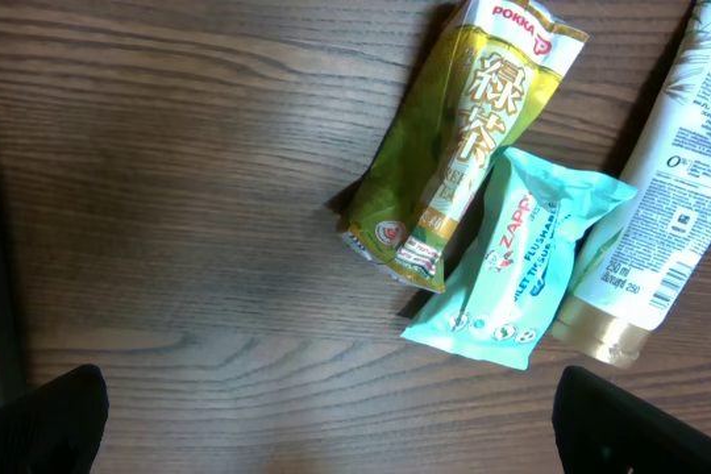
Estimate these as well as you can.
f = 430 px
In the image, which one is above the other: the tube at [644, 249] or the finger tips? In the image, the tube at [644, 249] is above the finger tips.
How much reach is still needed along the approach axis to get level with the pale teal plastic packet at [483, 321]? Around 118 mm forward.
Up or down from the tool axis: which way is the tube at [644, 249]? For pointing at the tube at [644, 249], the required vertical shift in the gripper frame is down.
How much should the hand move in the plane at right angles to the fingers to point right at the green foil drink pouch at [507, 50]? You'd go 75 mm right and 65 mm up.
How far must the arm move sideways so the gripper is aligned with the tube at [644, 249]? Around 165 mm right.
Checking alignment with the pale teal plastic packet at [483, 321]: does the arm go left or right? Pretty sure it's right.
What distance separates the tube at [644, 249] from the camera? The camera is 216 mm from the tube at [644, 249].
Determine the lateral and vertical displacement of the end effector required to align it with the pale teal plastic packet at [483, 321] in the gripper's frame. In the gripper's own frame, pointing the fingers straight at the pale teal plastic packet at [483, 321] calls for a shift of 88 mm right and 70 mm down.
